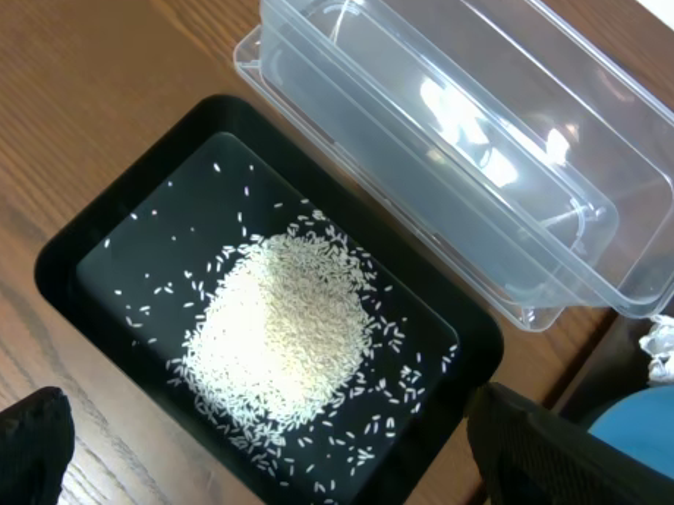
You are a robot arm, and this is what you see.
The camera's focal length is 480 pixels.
1. How much space is there between your fingertips and the rice, in cm? A rough figure will do. Just the number.
25
